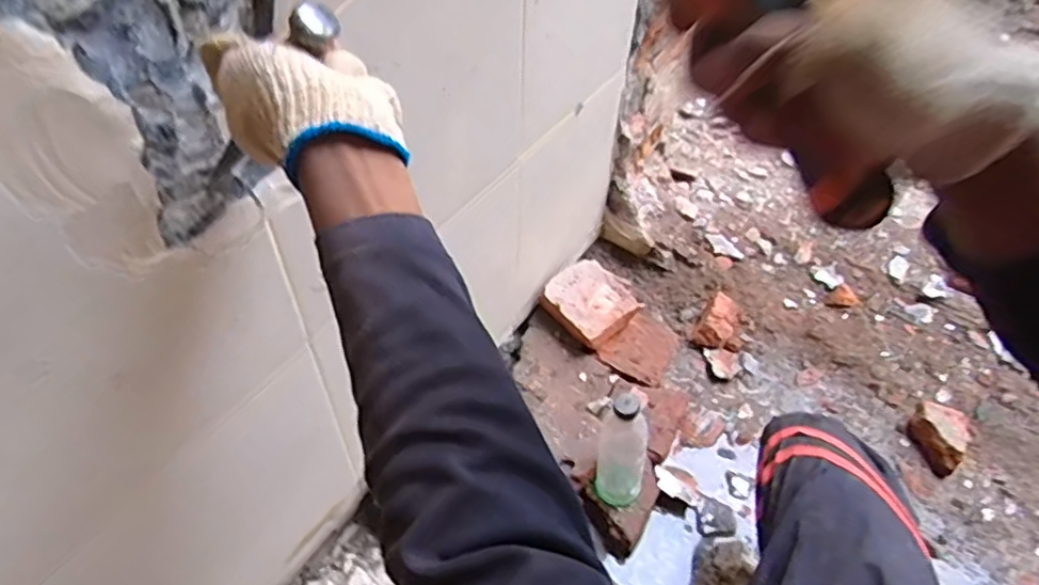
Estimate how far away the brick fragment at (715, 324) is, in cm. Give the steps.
Opposite edges: (717, 291), (717, 348)
True span ≈ 9.1 cm
Span in the image = 348 − 291 = 57 px
Focal length ≈ 670 px
Distance = focal length × true span ÷ span in the image = 670 × 9.1 ÷ 57 = 107.0 cm
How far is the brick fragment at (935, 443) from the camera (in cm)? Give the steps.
Opposite edges: (906, 421), (964, 457)
True span ≈ 9.6 cm
Span in the image = √((964 − 906)² + (457 − 421)²) = 68 px
Distance = focal length × true span ÷ span in the image = 670 × 9.6 ÷ 68 = 94.6 cm
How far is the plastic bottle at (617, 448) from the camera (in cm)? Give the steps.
Opposite edges: (631, 389), (619, 508)
True span ≈ 14.5 cm
Span in the image = √((631 − 619)² + (508 − 389)²) = 120 px
Distance = focal length × true span ÷ span in the image = 670 × 14.5 ÷ 120 = 81.0 cm
